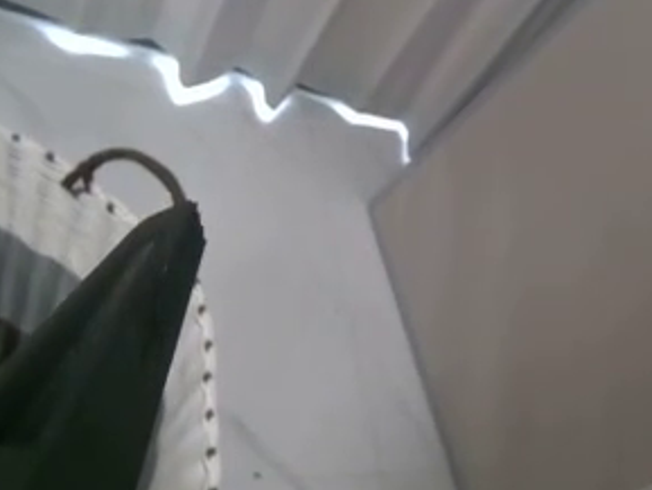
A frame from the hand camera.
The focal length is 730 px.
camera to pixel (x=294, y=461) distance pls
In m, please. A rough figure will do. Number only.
1.2
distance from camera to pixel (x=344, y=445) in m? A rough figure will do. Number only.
1.2
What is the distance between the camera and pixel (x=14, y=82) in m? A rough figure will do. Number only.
1.4
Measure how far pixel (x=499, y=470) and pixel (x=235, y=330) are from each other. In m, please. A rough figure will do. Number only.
0.5
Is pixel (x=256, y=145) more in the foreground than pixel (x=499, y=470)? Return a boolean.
False
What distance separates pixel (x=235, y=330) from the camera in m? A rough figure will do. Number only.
1.3
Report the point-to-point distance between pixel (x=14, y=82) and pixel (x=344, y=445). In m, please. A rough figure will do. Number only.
0.9
